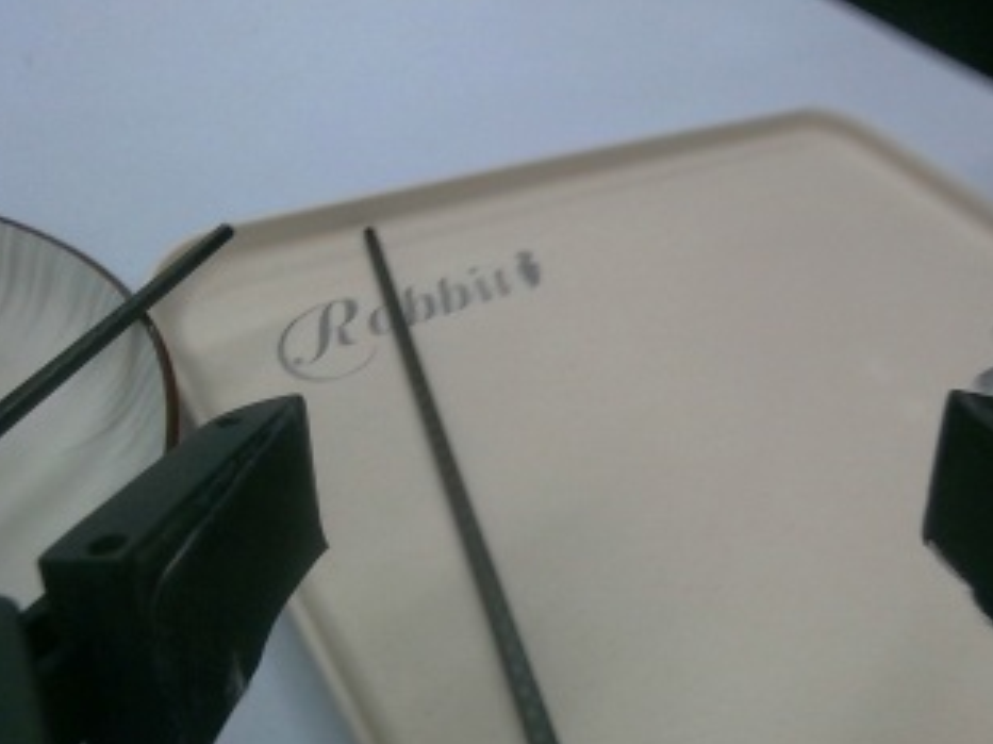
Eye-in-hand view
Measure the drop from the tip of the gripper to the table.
0.076 meters
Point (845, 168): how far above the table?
0.000 meters
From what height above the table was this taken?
0.159 meters
